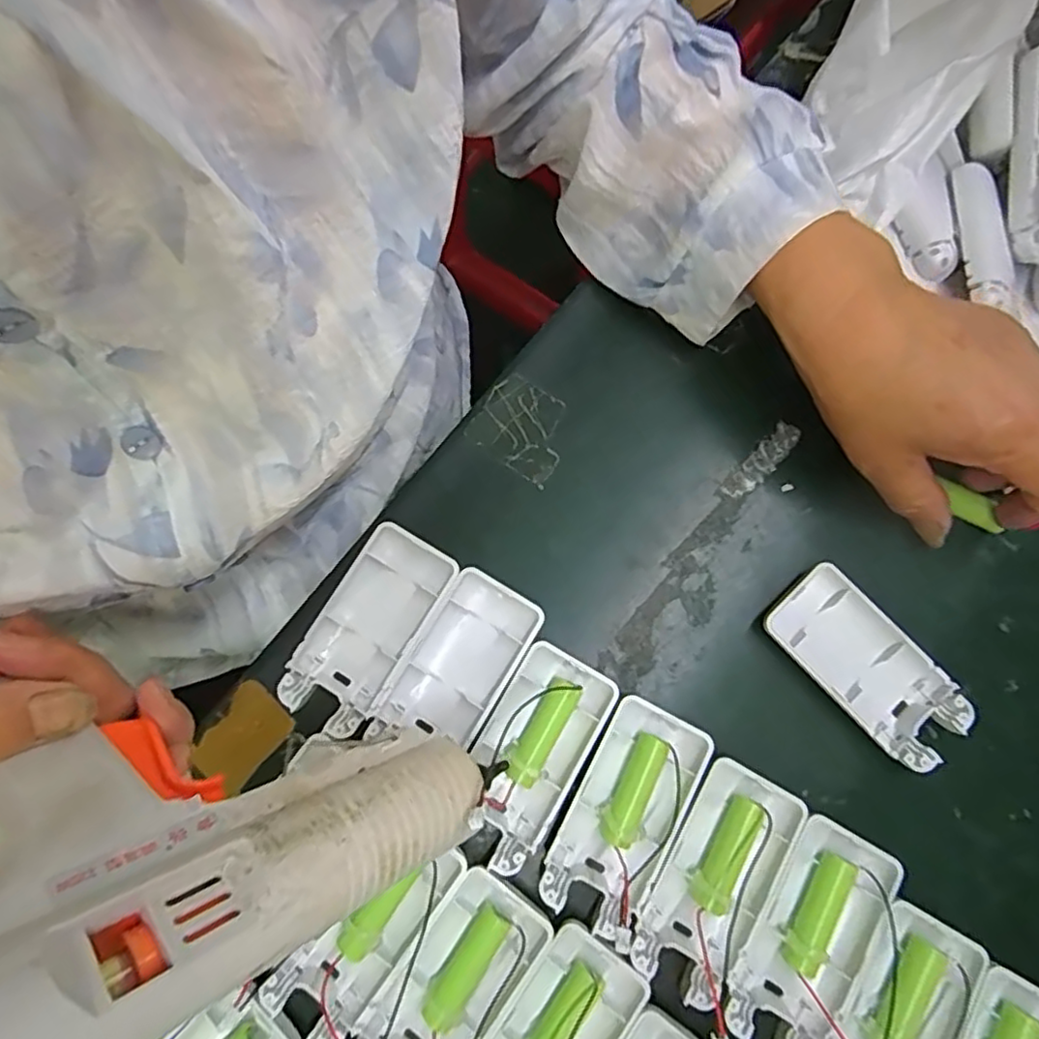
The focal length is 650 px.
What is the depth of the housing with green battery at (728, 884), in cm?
27.9
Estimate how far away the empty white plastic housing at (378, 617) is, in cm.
30.3
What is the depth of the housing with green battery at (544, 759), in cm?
29.1
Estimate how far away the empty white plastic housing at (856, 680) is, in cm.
30.2
